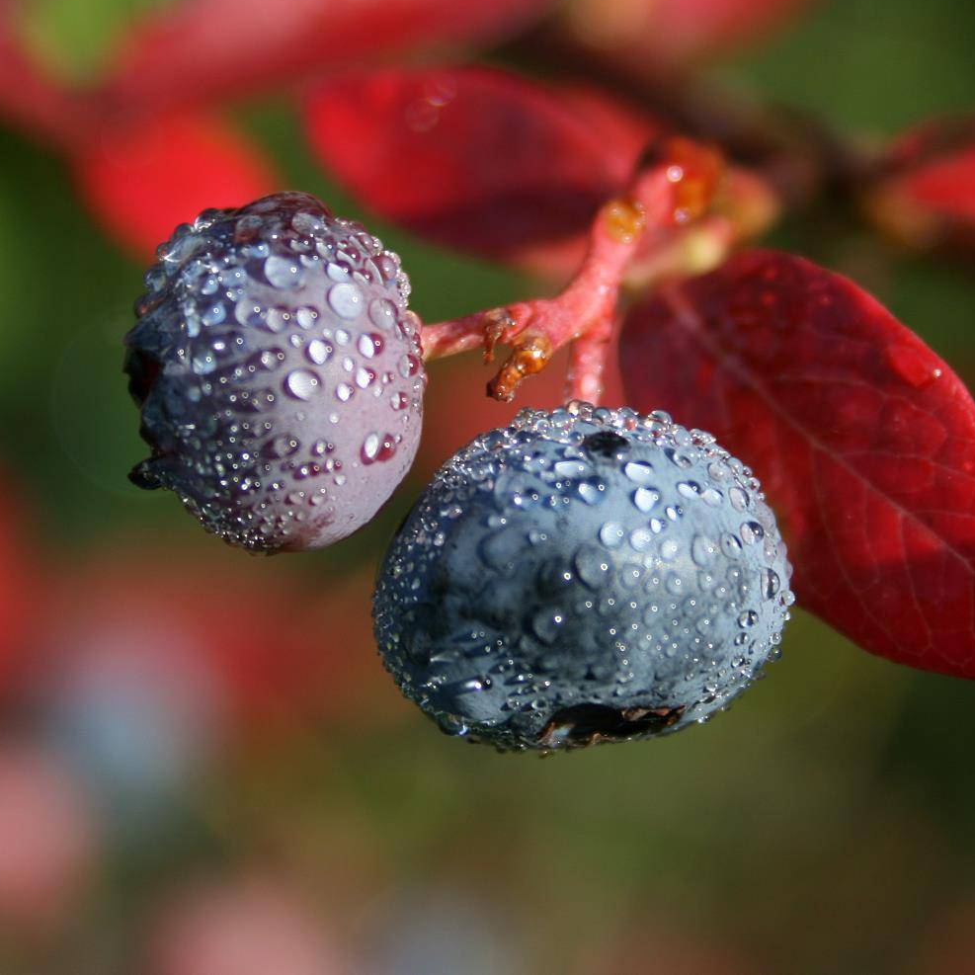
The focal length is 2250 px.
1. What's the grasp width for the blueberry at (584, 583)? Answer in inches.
0.4 inches.
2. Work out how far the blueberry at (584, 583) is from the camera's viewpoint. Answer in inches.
2.2 inches.
